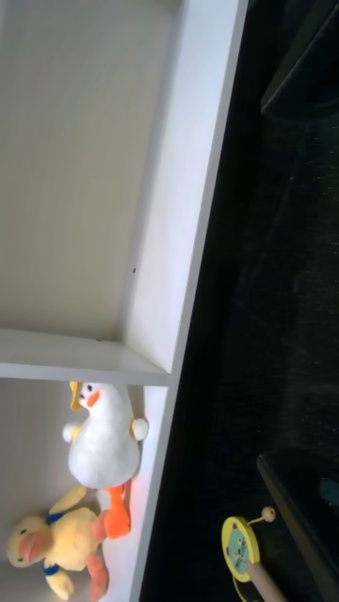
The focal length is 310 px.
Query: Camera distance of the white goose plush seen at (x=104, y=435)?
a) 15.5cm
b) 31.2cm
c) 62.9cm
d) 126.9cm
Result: b) 31.2cm
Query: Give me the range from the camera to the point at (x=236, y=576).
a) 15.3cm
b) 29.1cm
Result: b) 29.1cm
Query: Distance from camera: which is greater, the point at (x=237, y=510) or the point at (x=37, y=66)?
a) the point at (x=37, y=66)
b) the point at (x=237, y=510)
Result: a) the point at (x=37, y=66)
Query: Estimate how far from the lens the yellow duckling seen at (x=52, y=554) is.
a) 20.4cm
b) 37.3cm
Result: b) 37.3cm
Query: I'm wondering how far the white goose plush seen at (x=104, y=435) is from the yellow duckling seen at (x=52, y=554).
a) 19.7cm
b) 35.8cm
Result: a) 19.7cm
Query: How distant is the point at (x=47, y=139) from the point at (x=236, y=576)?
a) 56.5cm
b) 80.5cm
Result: a) 56.5cm
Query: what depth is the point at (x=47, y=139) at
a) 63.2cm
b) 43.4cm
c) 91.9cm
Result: b) 43.4cm
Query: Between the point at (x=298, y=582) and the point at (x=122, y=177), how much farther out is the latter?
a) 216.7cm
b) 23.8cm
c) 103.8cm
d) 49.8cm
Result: b) 23.8cm
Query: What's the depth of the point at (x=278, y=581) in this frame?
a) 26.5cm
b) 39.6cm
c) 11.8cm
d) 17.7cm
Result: a) 26.5cm
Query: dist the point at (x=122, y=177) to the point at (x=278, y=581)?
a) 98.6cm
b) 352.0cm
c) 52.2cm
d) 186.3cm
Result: c) 52.2cm
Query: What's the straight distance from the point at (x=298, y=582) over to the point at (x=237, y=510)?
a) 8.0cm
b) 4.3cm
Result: a) 8.0cm
